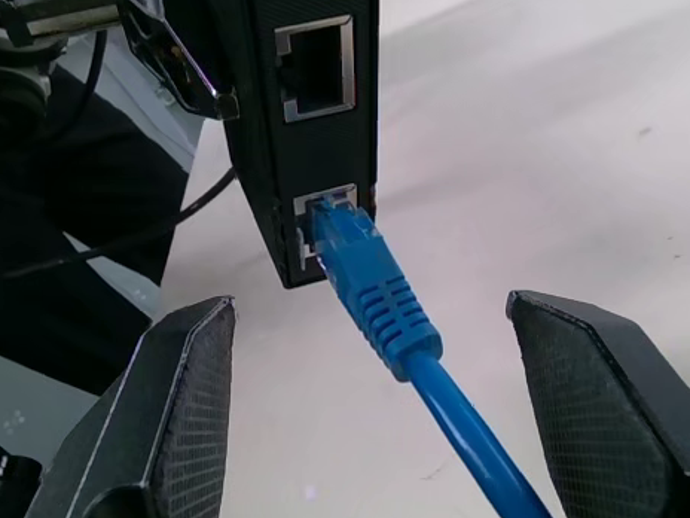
The range from the camera to the surface at (139, 505) is 2.3 inches.
The depth at the surface at (246, 73) is 3.6 inches.
From the lens, the surface at (556, 326) is about 3.4 inches away.
The camera sees the surface at (652, 52) at a depth of 10.5 inches.
The surface at (586, 69) and the surface at (316, 107) sit about 8.7 inches from each other.
